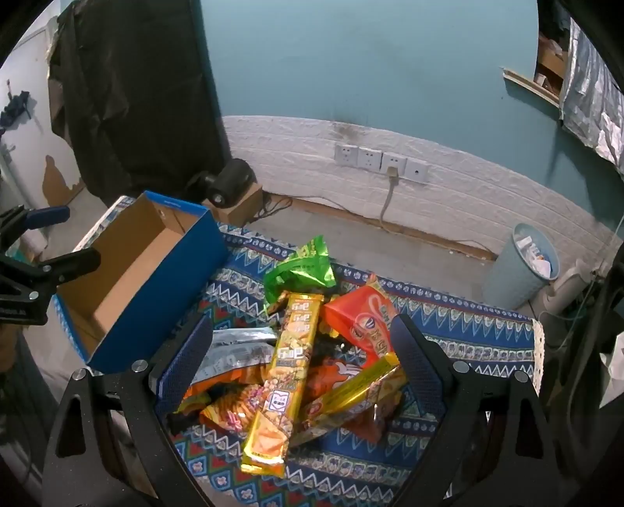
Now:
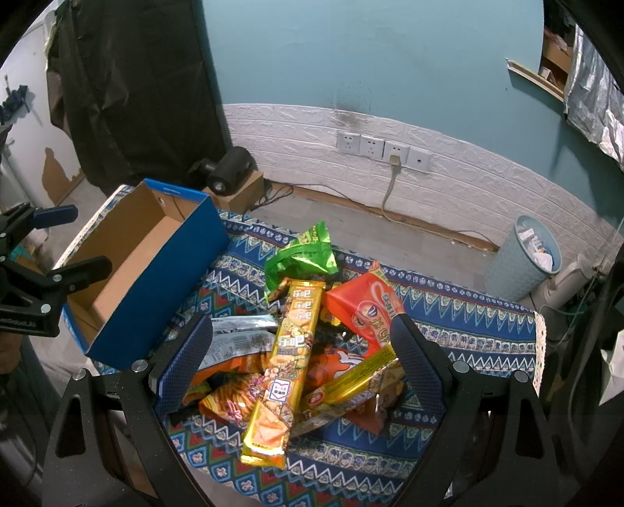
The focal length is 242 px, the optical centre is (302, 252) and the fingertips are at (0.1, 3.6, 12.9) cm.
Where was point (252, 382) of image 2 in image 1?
[252, 393]
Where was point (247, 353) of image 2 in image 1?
[247, 365]
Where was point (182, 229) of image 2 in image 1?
[182, 242]
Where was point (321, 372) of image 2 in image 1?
[319, 383]
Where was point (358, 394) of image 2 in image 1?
[357, 405]
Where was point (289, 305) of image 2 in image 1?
[288, 317]
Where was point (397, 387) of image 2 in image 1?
[395, 397]
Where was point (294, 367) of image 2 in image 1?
[293, 378]
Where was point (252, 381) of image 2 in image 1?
[252, 392]
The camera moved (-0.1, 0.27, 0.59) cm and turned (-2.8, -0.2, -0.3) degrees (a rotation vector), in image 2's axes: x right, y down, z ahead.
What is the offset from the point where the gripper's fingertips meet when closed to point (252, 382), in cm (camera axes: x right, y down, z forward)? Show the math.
In image 1: (252, 393)
Lens distortion: too large to triangulate
Estimated depth ≈ 24.1 cm
Right of the camera ≈ -5.6 cm
Down from the camera ≈ 14.7 cm
From the fingertips = (right, down, depth) - fingertips = (-5.6, 14.7, 24.1) - (0.1, 3.6, 12.9) = (-5.7, 11.1, 11.2) cm
Would closing now pinch that exact spot? no
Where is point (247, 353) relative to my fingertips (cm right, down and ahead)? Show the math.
In image 1: (247, 365)
Lens distortion: too large to triangulate
Estimated depth ≈ 23.6 cm
Right of the camera ≈ -5.8 cm
Down from the camera ≈ 10.8 cm
From the fingertips = (right, down, depth) - fingertips = (-5.8, 10.8, 23.6) - (0.1, 3.6, 12.9) = (-5.9, 7.2, 10.7) cm
Would closing now pinch that exact spot? no
